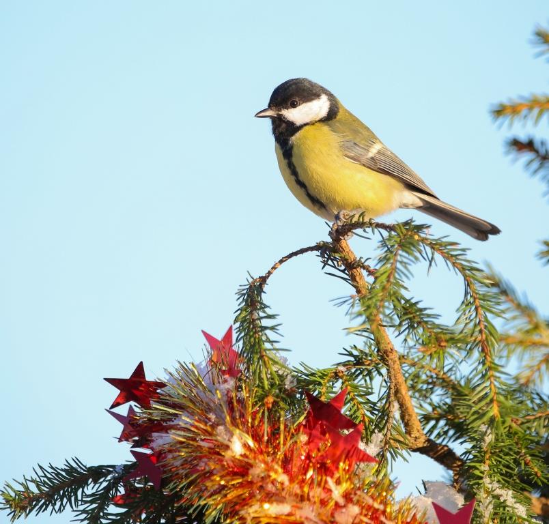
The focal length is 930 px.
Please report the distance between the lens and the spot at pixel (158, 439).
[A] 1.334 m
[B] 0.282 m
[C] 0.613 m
B
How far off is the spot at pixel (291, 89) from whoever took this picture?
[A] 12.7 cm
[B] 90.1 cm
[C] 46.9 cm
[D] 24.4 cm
C
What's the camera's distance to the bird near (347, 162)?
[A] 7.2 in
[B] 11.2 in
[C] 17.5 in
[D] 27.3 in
C
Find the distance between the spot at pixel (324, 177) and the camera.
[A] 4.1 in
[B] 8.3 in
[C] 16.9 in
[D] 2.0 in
C
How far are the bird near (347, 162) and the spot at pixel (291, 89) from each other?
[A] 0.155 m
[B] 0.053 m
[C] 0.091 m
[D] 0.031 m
B
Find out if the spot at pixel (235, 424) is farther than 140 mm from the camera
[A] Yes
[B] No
A
